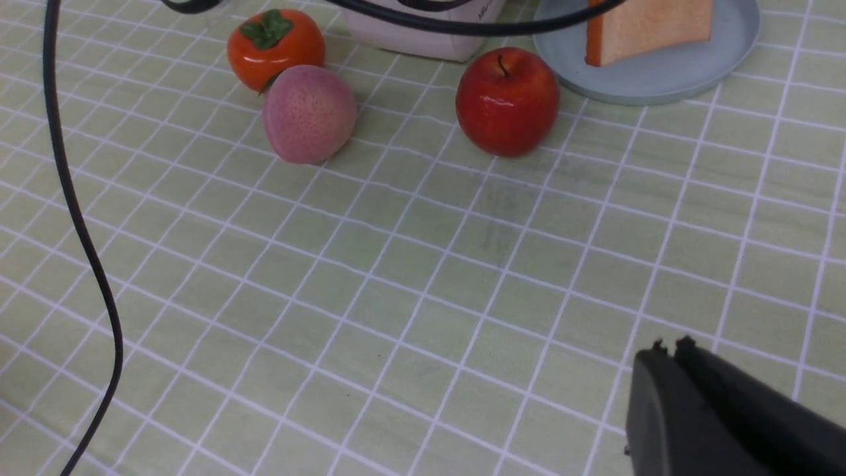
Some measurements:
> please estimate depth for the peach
Approximately 47.8 centimetres.
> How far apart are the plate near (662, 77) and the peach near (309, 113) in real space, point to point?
Approximately 29.3 centimetres.
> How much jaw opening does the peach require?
Approximately 7.6 centimetres.
